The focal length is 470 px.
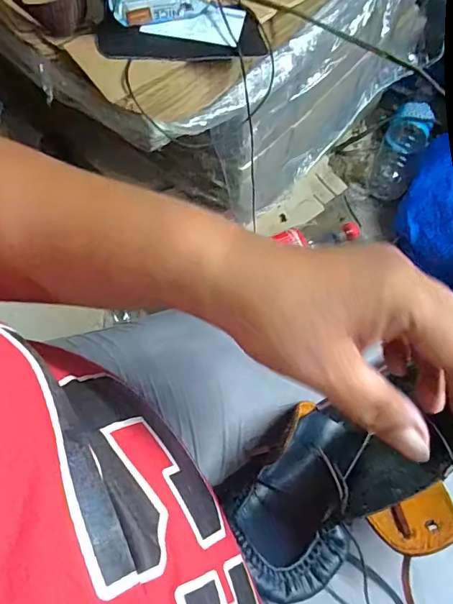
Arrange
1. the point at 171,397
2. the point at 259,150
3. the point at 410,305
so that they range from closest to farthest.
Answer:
the point at 410,305 → the point at 171,397 → the point at 259,150

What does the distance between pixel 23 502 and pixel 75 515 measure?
0.063 ft

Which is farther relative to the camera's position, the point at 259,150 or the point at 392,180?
the point at 392,180

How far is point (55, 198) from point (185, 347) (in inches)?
6.45

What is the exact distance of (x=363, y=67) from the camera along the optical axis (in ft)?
2.059

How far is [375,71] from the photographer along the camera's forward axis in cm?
64.1

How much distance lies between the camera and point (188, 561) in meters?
0.209

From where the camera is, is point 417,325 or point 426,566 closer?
point 417,325

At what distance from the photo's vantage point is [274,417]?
0.360 meters

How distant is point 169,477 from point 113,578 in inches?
3.36

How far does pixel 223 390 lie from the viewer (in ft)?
1.142

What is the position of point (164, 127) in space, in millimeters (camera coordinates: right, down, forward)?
(-57, -159, 433)

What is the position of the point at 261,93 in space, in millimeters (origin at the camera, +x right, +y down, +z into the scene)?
(34, -204, 465)

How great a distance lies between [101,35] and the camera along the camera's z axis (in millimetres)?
437

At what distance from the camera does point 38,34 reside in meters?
0.439

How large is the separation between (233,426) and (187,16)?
0.365 metres

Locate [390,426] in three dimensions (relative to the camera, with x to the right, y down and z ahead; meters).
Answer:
(0.069, 0.052, 0.200)

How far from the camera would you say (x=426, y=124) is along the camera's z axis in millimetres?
881

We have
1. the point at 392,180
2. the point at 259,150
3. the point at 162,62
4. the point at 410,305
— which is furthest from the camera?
the point at 392,180

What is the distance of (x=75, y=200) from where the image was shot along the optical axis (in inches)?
8.81

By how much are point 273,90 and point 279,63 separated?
26mm

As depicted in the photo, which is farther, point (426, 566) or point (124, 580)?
point (426, 566)

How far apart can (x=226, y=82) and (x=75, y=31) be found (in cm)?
14.6
